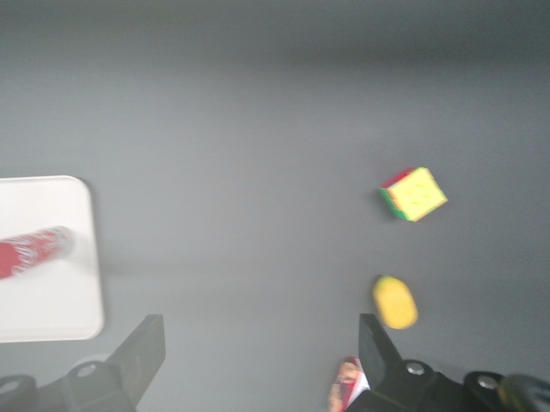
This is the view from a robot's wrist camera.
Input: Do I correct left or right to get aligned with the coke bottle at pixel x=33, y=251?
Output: Left.
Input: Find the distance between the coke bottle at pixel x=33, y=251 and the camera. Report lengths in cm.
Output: 43.6 cm.
